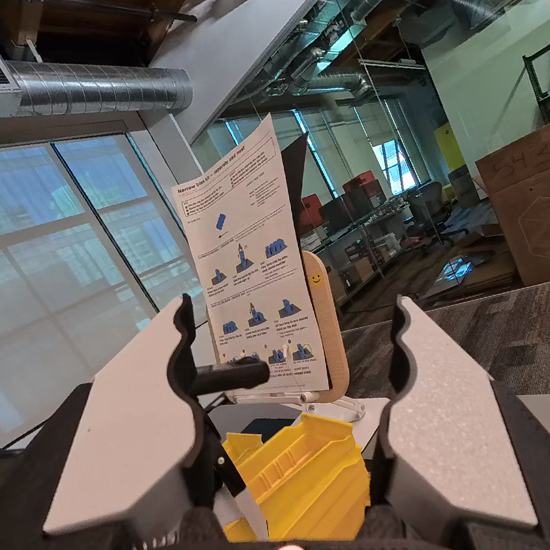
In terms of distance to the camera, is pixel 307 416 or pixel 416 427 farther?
pixel 307 416

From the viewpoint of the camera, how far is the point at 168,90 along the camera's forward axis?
11.197 ft

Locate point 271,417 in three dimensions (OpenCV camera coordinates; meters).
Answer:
(-0.008, 0.357, 0.847)

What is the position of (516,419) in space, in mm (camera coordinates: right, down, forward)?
(53, 32, 71)

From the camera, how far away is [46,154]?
3382 mm

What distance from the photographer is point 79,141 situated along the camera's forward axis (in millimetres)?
3601

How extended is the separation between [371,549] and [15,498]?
6.2 centimetres

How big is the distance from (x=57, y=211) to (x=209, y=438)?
353.1 centimetres

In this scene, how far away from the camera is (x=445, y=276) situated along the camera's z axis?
3241mm

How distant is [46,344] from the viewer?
2.89 meters

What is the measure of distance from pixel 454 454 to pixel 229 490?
1.041 feet

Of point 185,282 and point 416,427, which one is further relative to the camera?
point 185,282

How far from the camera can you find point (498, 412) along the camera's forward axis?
73 millimetres

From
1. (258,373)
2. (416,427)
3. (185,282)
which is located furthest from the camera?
(185,282)

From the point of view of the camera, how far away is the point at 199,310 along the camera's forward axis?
148.75 inches

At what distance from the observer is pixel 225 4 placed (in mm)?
3055

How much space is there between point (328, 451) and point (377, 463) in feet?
1.18

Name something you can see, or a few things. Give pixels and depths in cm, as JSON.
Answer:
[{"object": "wooden stand", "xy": [325, 319], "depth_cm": 51.7}, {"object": "cardboard box", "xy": [548, 208], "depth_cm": 220.5}, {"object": "instruction sheet", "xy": [253, 263], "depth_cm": 63.1}]
